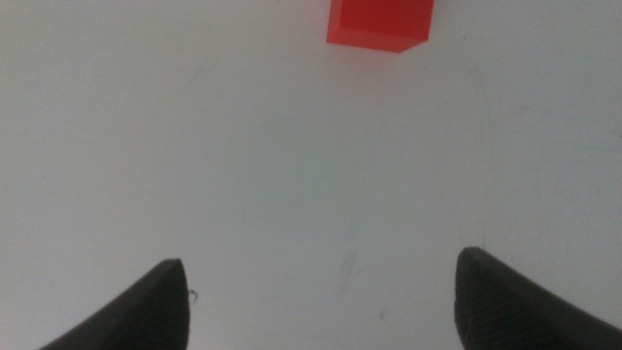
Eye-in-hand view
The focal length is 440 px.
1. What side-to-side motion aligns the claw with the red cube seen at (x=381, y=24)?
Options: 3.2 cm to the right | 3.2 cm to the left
3.2 cm to the right
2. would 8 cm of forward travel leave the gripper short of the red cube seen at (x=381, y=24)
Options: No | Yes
Yes
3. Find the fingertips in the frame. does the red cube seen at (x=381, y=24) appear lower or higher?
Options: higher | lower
higher
